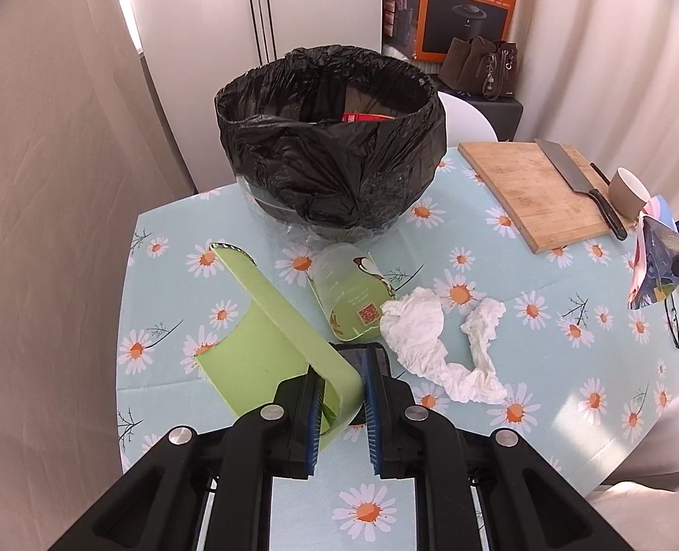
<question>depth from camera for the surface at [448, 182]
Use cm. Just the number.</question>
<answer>44.5</answer>
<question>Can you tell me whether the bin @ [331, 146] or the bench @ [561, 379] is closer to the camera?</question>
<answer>bin</answer>
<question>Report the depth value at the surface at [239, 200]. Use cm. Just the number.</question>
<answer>43.6</answer>
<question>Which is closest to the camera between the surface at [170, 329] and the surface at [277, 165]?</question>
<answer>surface at [277, 165]</answer>
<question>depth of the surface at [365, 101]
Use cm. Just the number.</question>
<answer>38.2</answer>
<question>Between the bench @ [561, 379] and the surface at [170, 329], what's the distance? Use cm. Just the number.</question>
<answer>48.2</answer>
